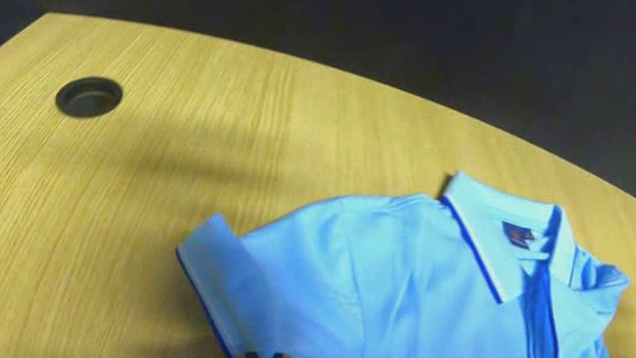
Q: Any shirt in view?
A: Yes.
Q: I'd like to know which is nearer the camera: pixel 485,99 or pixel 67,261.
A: Pixel 67,261.
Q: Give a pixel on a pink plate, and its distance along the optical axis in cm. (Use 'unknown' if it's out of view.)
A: unknown
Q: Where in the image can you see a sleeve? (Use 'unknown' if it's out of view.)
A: 219,272
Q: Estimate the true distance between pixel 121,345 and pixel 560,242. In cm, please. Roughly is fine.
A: 37 cm.
